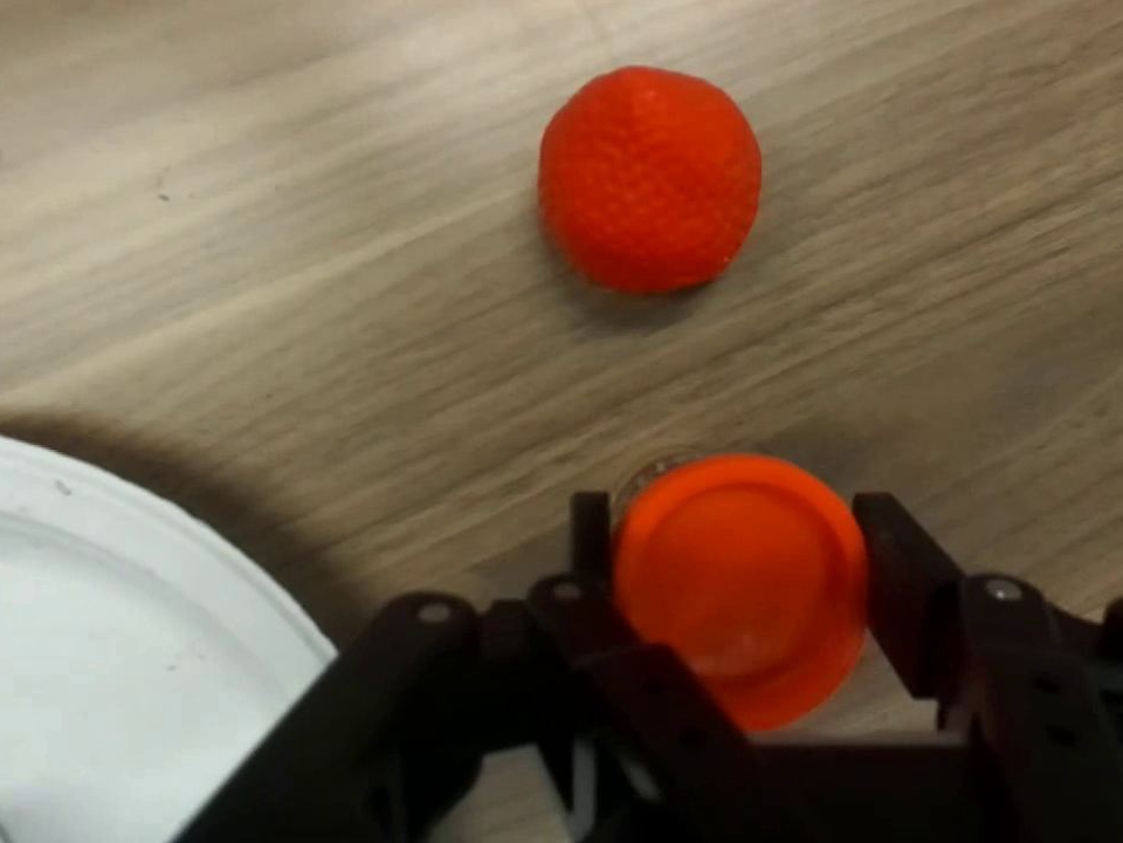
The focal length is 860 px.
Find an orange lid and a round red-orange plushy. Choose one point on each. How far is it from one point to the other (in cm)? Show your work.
Orange lid: pixel (745, 586), depth ≈ 15.6 cm
Round red-orange plushy: pixel (649, 179), depth ≈ 15.5 cm
Offset across the image ≈ 7.6 cm
Depth offset = 15.6 - 15.5 = 0.1 cm
Straight-line distance = √(offset across the image² + depth offset²) = √(7.6² + 0.1²) = 7.6 cm
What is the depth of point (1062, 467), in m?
0.21
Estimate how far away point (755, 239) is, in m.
0.20
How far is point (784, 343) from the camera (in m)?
0.20
